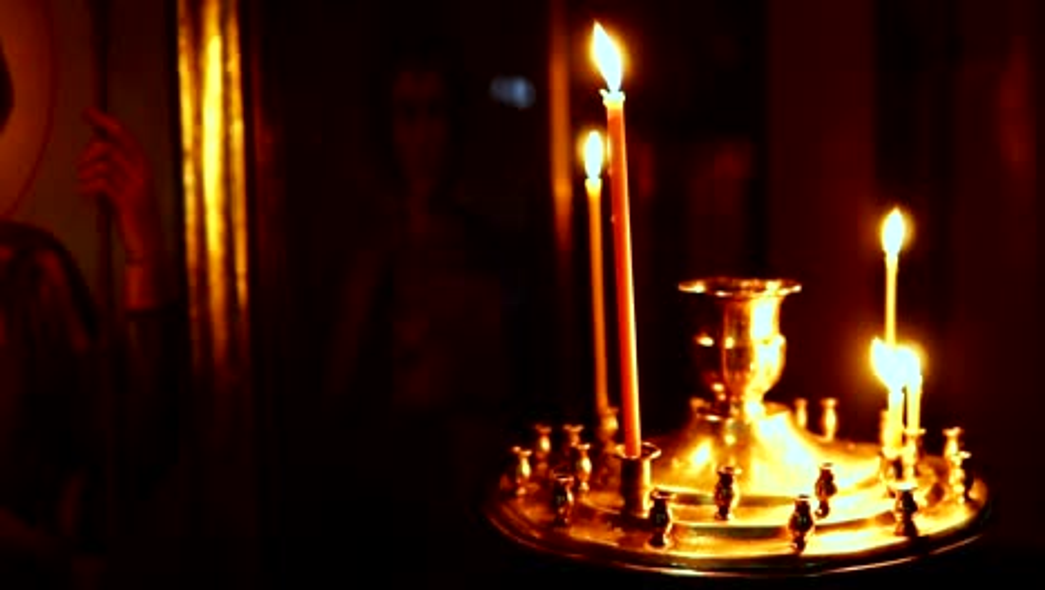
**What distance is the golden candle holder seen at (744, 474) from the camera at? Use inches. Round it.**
64 in

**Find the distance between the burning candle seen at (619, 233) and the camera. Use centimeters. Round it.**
149 cm

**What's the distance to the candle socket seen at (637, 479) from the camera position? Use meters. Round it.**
1.54 m

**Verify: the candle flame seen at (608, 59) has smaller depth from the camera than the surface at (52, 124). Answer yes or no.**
Yes

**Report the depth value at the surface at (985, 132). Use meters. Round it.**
2.03 m

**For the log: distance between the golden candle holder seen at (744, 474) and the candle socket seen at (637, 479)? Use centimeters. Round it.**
12 cm

